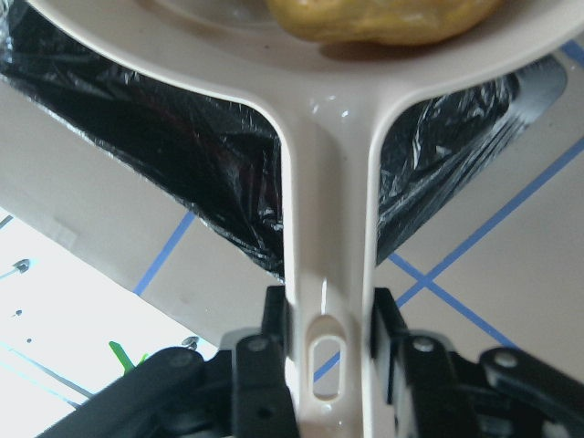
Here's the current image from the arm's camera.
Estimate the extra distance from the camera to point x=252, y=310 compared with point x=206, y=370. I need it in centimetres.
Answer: 38.0
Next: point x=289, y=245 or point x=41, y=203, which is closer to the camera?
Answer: point x=289, y=245
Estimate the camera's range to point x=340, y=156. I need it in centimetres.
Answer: 13.5
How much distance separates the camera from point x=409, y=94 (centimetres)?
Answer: 13.0
